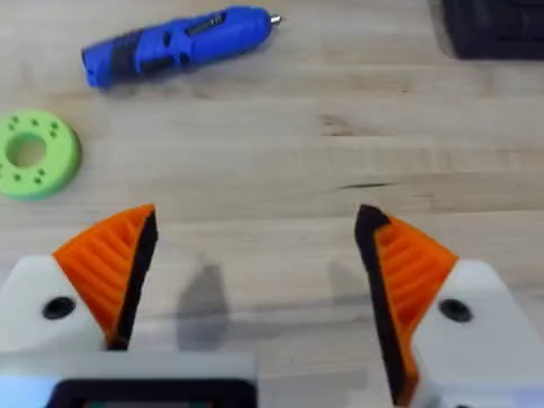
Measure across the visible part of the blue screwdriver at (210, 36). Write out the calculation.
Physical size ~ 22.1 cm
Edges: (85, 71), (279, 18)
Apparent size = sqrt((279 - 85)**2 + (71 - 18)**2) = 201 px
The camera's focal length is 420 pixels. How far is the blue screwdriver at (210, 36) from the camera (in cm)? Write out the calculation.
Distance = focal length * physical size / apparent size = 420 * 22.1 / 201 = 46.2 cm
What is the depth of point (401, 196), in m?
0.442
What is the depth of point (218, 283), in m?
0.396
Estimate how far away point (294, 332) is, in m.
0.388
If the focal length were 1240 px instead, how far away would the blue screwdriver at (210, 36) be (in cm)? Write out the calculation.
Distance = focal length * physical size / apparent size = 1240 * 22.1 / 201 = 136.3 cm
